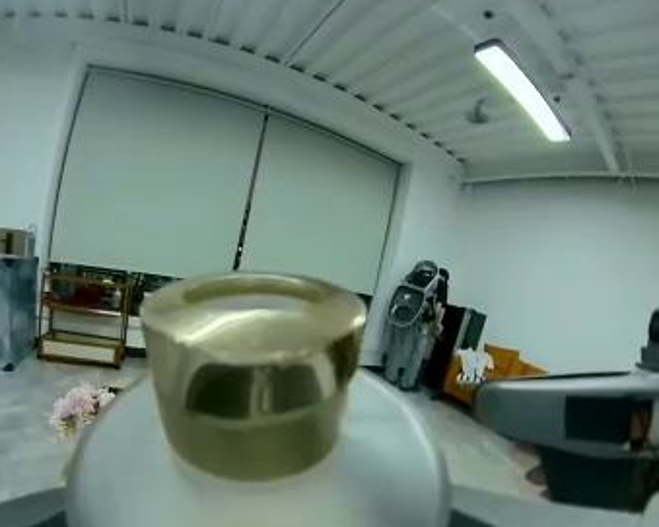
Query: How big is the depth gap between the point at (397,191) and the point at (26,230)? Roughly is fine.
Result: about 1.9 meters
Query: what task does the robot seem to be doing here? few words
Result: Handling a capped container
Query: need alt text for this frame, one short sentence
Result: Wrist camera view of a gold cap on a white object, in a white room with large blinds and a ceiling light.
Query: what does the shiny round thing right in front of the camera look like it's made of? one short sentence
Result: It looks like gold-coloured metal or plastic with a metallic finish.
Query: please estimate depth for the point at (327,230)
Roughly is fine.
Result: about 3.0 meters
